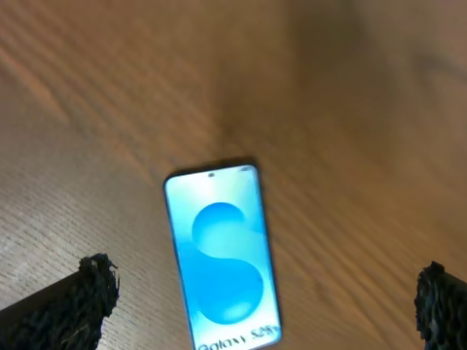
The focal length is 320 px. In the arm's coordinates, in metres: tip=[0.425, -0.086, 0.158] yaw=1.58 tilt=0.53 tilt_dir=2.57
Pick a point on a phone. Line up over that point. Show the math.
Phone: pixel (214, 200)
Going straight down, the gripper lands at: (200, 213)
Gap right in the image ≈ 0.011 m
Gap up in the image ≈ 0.010 m
Image right, in the arm's axes = (cos(yaw), sin(yaw)) = (cos(1.58), sin(1.58)) = (-0.009, 1.000)
Image up, in the arm's axes = (-sin(yaw), cos(yaw)) = (-1.000, -0.009)
Move = gap right · image right + gap up · image up = 0.011 · (-0.009, 1.000) + 0.010 · (-1.000, -0.009) = (-0.010, 0.011) m
Target = tip + move = (0.425, -0.086) + (-0.010, 0.011) = (0.415, -0.075) m
Length of the move = √((-0.010)² + 0.011²) = 0.015 m
Lined up before the move (within 0.02 m)? 0.015 < 0.02, so yes
